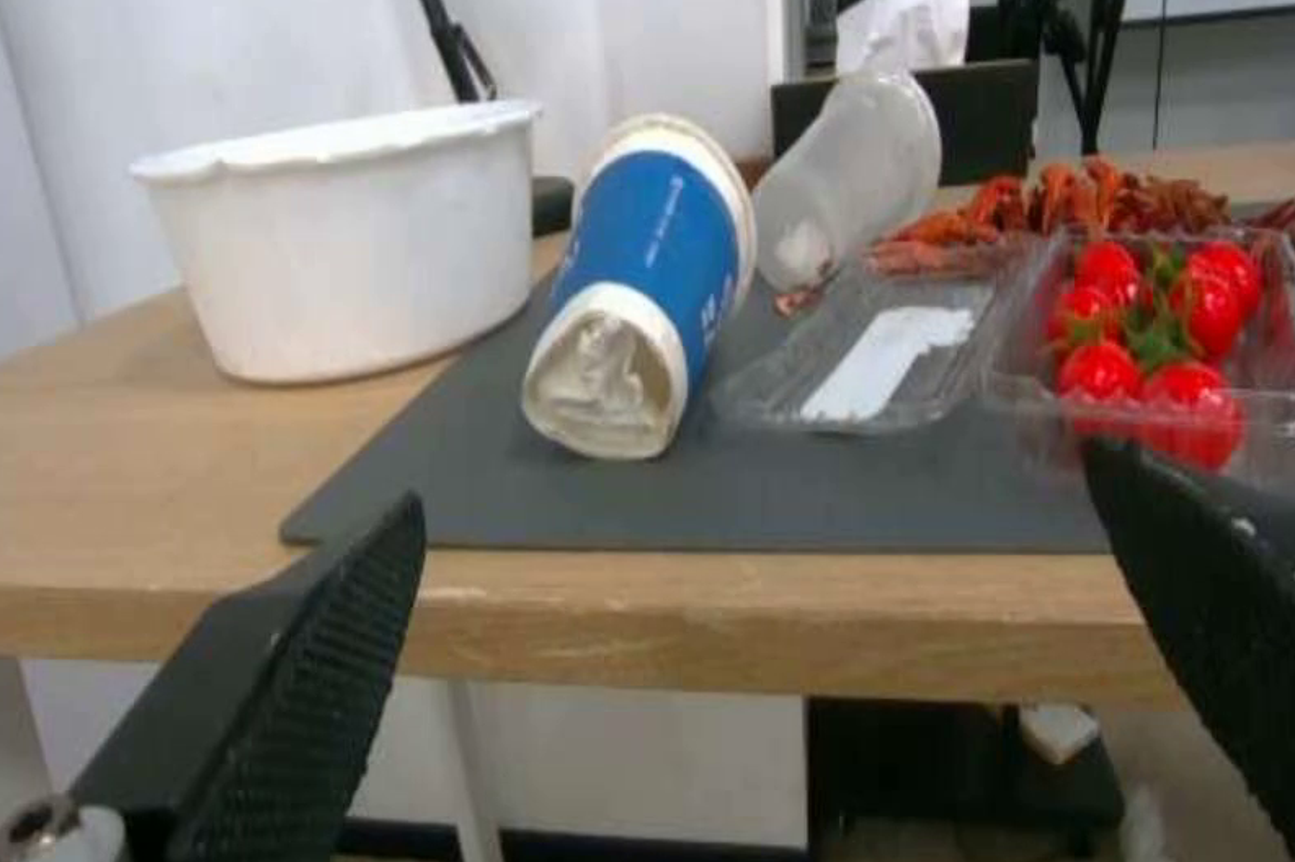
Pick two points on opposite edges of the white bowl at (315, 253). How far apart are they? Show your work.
True size ≈ 18.7 cm
Endpoints: (183, 276), (530, 218)
Size in the image = √((530 − 183)² + (276 − 218)²) = 352 px
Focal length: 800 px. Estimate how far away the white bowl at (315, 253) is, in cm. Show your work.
Distance = focal length × true size / size in the image = 800 × 18.7 / 352 = 42.5 cm
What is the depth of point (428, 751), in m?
1.212
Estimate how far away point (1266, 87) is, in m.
2.420
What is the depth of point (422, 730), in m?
1.203
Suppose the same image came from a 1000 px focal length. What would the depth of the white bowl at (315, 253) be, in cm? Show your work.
Distance = focal length × true size / size in the image = 1000 × 18.7 / 352 = 53.1 cm
